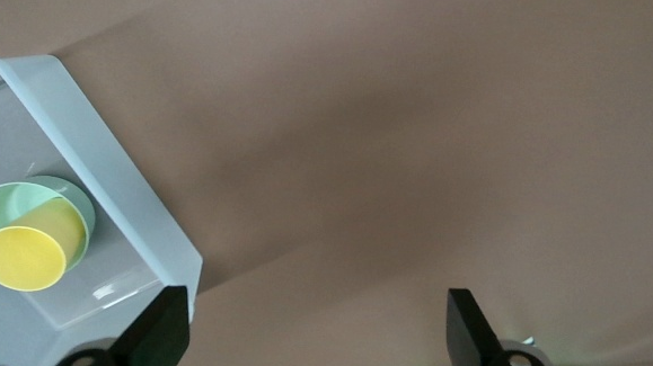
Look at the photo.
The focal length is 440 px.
> The gripper must shift which way to line up with the yellow cup at (28, 256), left or right?
Left
> Along the line the hand is pointing, how far ahead of the fingertips does the yellow cup at (28, 256) lie?
0.259 metres
> How far must you still advance to be level with the mint-green bowl at (67, 198)?
0.317 metres
> How much lateral travel brings the tool tip in line with the mint-green bowl at (67, 198)?
0.304 metres left
